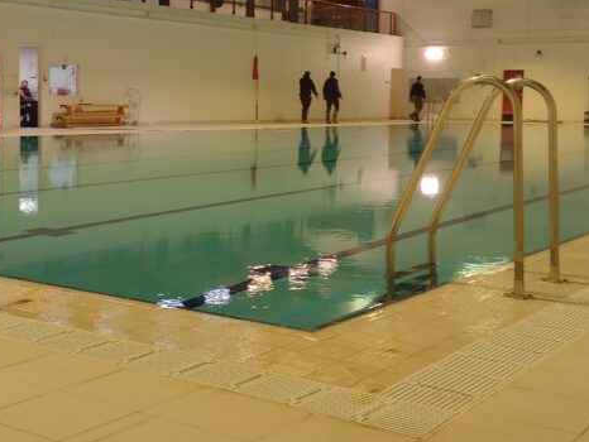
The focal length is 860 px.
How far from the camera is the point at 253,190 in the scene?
31.2ft

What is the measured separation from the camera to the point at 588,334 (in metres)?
4.01

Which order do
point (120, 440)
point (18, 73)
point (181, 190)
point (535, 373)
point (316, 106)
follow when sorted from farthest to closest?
point (316, 106) → point (18, 73) → point (181, 190) → point (535, 373) → point (120, 440)

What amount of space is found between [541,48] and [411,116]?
5.39m

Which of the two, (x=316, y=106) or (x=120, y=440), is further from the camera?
(x=316, y=106)

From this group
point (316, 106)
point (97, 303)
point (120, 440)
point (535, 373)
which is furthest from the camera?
point (316, 106)

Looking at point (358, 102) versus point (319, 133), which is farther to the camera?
point (358, 102)

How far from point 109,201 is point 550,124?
450 centimetres

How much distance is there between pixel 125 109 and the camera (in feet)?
75.9

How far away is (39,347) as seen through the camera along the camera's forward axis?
3.41 m

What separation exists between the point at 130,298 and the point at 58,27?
59.6 ft

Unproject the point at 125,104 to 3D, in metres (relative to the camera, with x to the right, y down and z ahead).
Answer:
(-4.66, -3.23, 23.19)

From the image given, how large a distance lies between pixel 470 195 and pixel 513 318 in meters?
5.41

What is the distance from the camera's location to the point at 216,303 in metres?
4.52

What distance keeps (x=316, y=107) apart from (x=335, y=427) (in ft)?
93.2

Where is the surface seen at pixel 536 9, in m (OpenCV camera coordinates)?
(8.74, -7.75, 32.15)

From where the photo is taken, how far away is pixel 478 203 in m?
8.88

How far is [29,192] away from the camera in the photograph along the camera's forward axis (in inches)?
343

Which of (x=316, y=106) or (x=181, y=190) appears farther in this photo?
(x=316, y=106)

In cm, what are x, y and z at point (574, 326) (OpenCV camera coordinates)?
(126, 47, 414)

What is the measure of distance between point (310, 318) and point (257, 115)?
78.4 ft

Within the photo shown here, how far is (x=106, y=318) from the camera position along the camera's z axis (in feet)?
13.0

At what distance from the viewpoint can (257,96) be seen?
2779 centimetres
